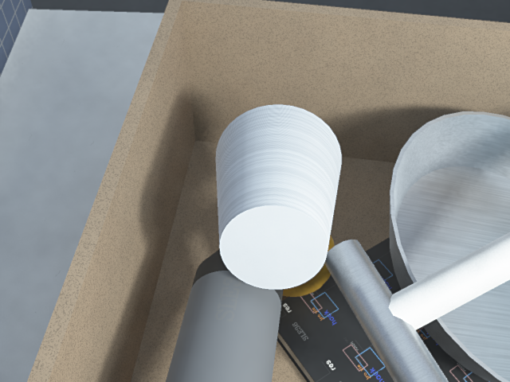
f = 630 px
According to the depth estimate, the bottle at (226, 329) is 367 mm from the camera.
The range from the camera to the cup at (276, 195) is 357 mm.
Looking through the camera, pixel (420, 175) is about 507 mm away.
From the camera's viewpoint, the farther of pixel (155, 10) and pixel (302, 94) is pixel (155, 10).
